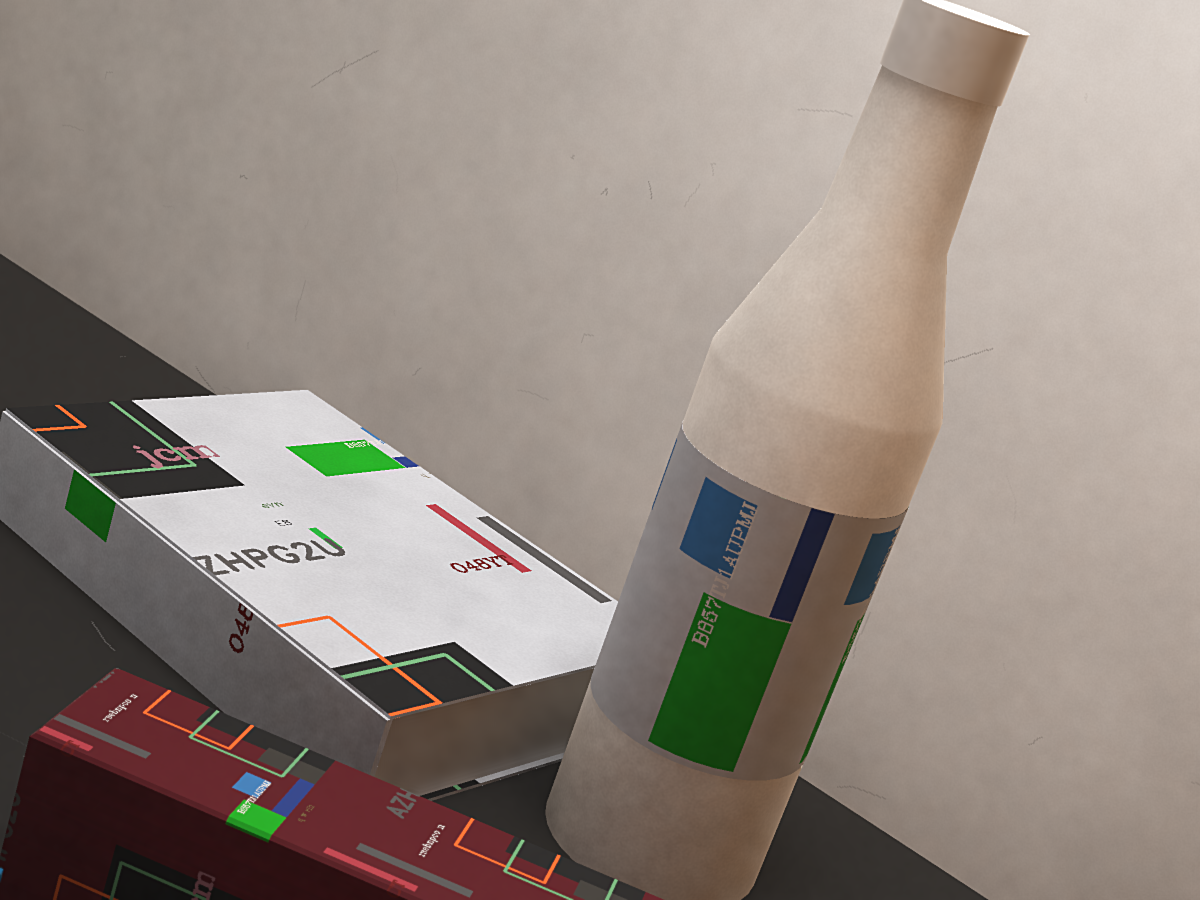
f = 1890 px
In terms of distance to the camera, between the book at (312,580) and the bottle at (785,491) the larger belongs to the book.
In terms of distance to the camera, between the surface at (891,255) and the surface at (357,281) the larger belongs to the surface at (357,281).
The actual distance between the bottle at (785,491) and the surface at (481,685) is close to 4 in.
